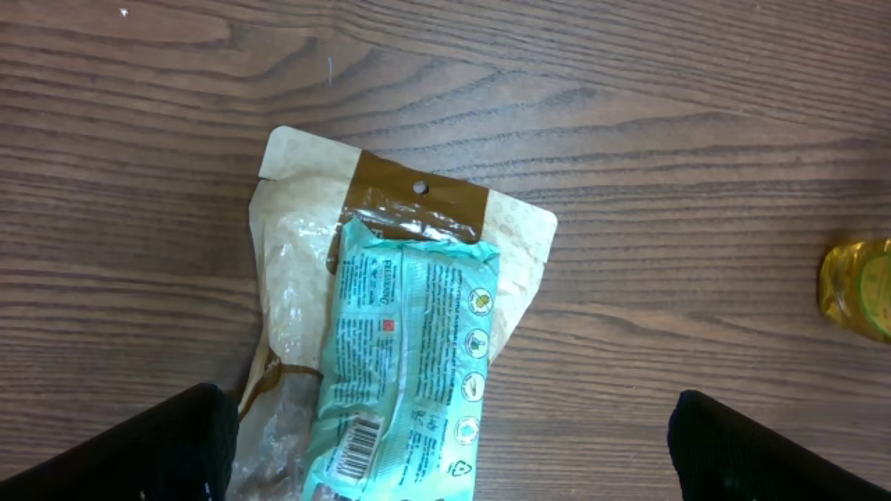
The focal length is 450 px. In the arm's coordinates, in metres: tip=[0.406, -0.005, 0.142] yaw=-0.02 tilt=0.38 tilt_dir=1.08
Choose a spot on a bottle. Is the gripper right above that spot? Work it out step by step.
Bottle: at (855, 273)
Where the gripper would land: (401, 298)
Gap right in the picture ≈ 0.269 m
Gap up in the picture ≈ 0.002 m
Picture right, in the arm's axes = (cos(yaw), sin(yaw)) = (cos(-0.02), sin(-0.02)) = (1.000, -0.020)
Picture up, in the arm's axes = (-sin(yaw), cos(yaw)) = (0.020, 1.000)
Move = gap right * picture right + gap up * picture up = 0.269 * (1.000, -0.020) + 0.002 * (0.020, 1.000) = (0.269, -0.003) m
Goal = tip + move = (0.406, -0.005) + (0.269, -0.003) = (0.675, -0.008) m
Length of the move = sqrt(0.269^2 + (-0.003)^2) = 0.269 m
Lined up (within 0.02 m)? 0.269 >= 0.02, so no
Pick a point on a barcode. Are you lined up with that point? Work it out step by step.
Barcode: at (354, 464)
Where the gripper would land: (401, 298)
Gap right in the picture ≈ -0.022 m
Gap up in the picture ≈ -0.068 m
Picture right, in the arm's axes = (cos(yaw), sin(yaw)) = (cos(-0.02), sin(-0.02)) = (1.000, -0.020)
Picture up, in the arm's axes = (-sin(yaw), cos(yaw)) = (0.020, 1.000)
Move = gap right * picture right + gap up * picture up = -0.022 * (1.000, -0.020) + (-0.068) * (0.020, 1.000) = (-0.023, -0.068) m
Goal = tip + move = (0.406, -0.005) + (-0.023, -0.068) = (0.383, -0.073) m
Length of the move = sqrt((-0.023)^2 + (-0.068)^2) = 0.072 m
Lined up (within 0.02 m)? 0.072 >= 0.02, so no
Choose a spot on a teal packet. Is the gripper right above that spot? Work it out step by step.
Teal packet: at (391, 451)
Where the gripper would land: (401, 298)
Gap right in the picture ≈ -0.006 m
Gap up in the picture ≈ -0.065 m
Picture right, in the arm's axes = (cos(yaw), sin(yaw)) = (cos(-0.02), sin(-0.02)) = (1.000, -0.020)
Picture up, in the arm's axes = (-sin(yaw), cos(yaw)) = (0.020, 1.000)
Move = gap right * picture right + gap up * picture up = -0.006 * (1.000, -0.020) + (-0.065) * (0.020, 1.000) = (-0.007, -0.065) m
Goal = tip + move = (0.406, -0.005) + (-0.007, -0.065) = (0.399, -0.070) m
Length of the move = sqrt((-0.007)^2 + (-0.065)^2) = 0.065 m
Lined up (within 0.02 m)? 0.065 >= 0.02, so no
